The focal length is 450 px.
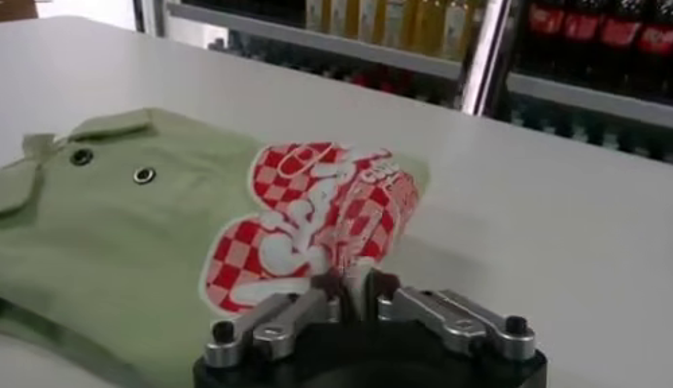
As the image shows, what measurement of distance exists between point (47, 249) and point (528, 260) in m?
0.314

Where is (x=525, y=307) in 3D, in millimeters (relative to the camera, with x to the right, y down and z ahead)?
(118, 71, 276)

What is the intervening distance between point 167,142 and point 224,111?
131 mm

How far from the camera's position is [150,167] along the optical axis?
13.30 inches

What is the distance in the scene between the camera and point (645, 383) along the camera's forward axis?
23.6cm

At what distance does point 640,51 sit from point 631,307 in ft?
2.648

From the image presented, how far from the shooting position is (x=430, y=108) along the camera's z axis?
54.7 cm

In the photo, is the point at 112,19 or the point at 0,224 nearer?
the point at 0,224

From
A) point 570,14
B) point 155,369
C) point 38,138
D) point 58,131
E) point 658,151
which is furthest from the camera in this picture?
point 658,151

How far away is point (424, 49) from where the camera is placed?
1055 mm

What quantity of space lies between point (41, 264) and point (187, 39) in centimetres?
210.6

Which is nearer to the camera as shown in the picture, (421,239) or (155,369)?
(155,369)

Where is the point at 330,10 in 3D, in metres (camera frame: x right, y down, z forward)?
(-0.015, -0.462, 1.112)

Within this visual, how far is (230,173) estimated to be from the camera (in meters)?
0.333

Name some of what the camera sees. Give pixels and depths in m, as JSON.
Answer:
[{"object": "shirt", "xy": [111, 224], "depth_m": 0.287}]

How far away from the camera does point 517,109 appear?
1.190 metres

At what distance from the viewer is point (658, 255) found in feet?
1.097

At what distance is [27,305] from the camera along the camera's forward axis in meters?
0.236
